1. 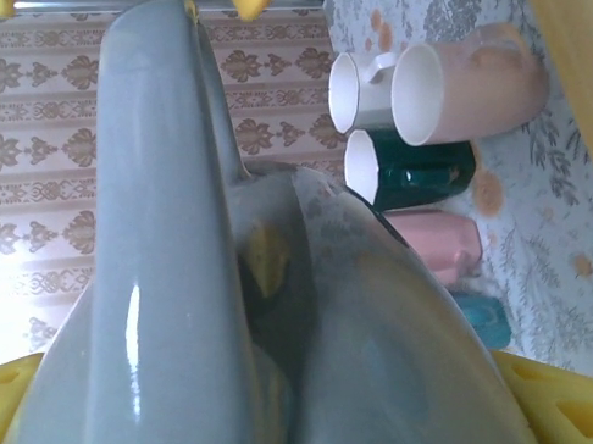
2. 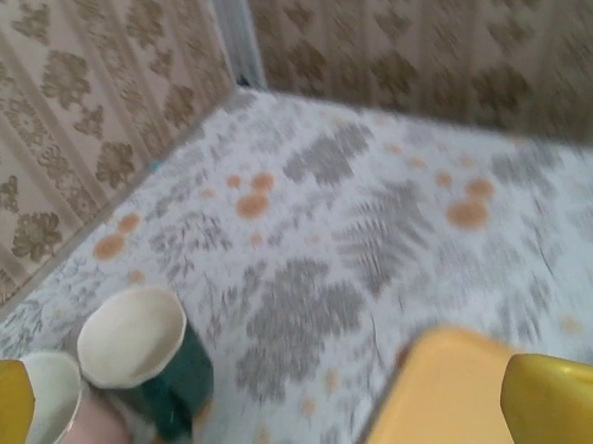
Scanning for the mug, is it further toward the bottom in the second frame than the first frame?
Yes
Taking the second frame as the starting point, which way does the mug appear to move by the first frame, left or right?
Right
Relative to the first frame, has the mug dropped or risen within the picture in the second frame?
Dropped
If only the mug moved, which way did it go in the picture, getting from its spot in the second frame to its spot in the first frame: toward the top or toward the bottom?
Toward the top
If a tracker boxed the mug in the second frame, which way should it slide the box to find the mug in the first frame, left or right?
Right
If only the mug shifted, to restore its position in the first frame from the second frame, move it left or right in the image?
Right
